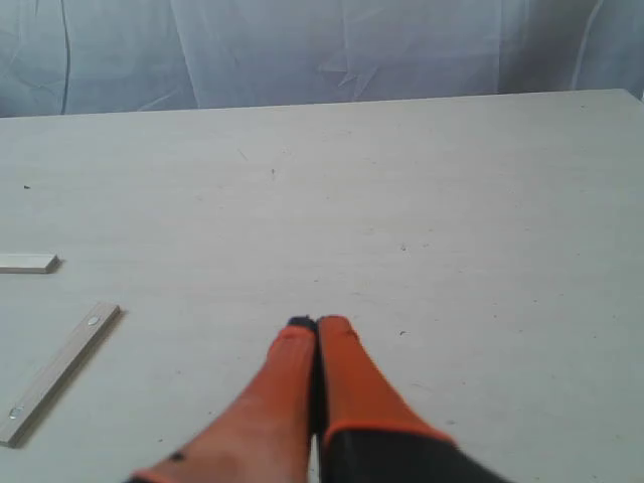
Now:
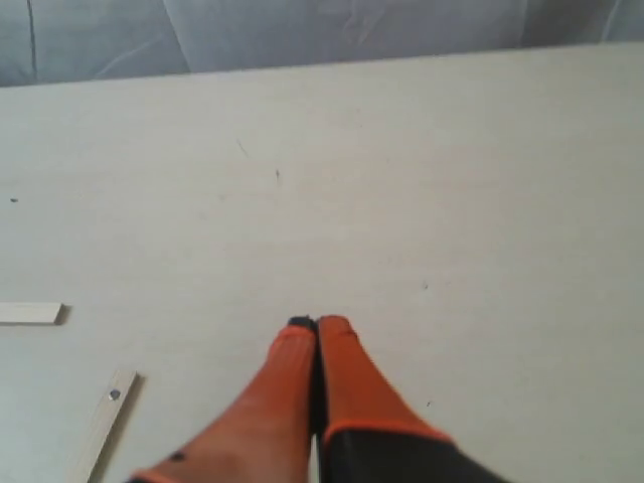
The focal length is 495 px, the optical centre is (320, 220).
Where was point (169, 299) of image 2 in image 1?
[158, 253]
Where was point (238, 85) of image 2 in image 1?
[243, 113]
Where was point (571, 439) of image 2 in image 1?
[546, 354]
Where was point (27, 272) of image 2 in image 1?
[27, 235]
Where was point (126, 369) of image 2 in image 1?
[107, 304]
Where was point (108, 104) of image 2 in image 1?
[125, 125]
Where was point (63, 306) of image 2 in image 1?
[56, 259]
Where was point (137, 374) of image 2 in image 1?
[117, 308]
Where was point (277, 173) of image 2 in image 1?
[271, 168]
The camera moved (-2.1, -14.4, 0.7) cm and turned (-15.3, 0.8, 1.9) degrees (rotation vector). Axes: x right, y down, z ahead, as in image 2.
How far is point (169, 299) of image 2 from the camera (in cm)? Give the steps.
In image 1: (158, 253)
Lens distortion: small
With the camera's turn undone = (158, 253) rotated by (15.3, -0.8, -1.9) degrees = (146, 125)
Parallax in y = 125 − 299 = -174 px
Pixels from centre = 125 − 220 = -95 px
Depth = (focal length × move down − pixels from centre × move ahead) ÷ parallax = (495 × (-14.4) − (-95) × 0.7) ÷ (-174) = (-7128 − (-66.5)) ÷ (-174) = -7061.5 ÷ (-174) = 40.6 cm
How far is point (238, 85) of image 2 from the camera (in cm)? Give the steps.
In image 1: (243, 113)
Lens distortion: small
With the camera's turn undone = (243, 113) rotated by (15.3, -0.8, -1.9) degrees = (221, -35)
Parallax in y = -35 − 85 = -120 px
Pixels from centre = -35 − 220 = -255 px
Depth = (focal length × move down − pixels from centre × move ahead) ÷ parallax = (495 × (-14.4) − (-255) × 0.7) ÷ (-120) = (-7128 − (-178.5)) ÷ (-120) = -6949.5 ÷ (-120) = 57.9 cm
